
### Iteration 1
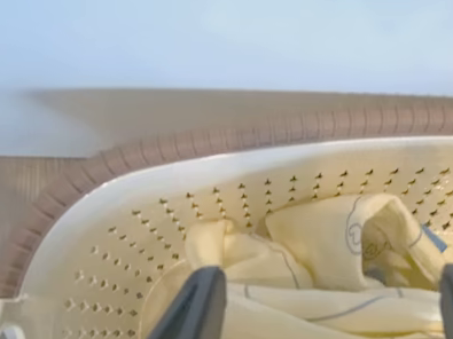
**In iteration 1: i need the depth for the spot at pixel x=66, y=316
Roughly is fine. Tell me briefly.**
Close to 10 inches.


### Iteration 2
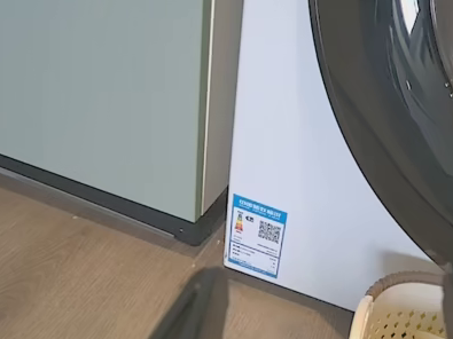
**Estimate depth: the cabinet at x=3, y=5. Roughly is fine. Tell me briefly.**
That's 26 inches.

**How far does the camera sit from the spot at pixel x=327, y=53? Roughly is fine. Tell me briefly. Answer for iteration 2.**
19 inches from the camera.

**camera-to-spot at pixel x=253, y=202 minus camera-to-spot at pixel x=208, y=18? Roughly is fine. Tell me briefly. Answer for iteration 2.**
The spot at pixel x=253, y=202 is 4 inches farther back.

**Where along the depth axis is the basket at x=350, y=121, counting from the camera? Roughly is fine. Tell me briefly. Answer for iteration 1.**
9 inches, roughly.

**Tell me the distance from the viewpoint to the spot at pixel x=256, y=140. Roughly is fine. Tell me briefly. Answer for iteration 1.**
Somewhere near 10 inches.

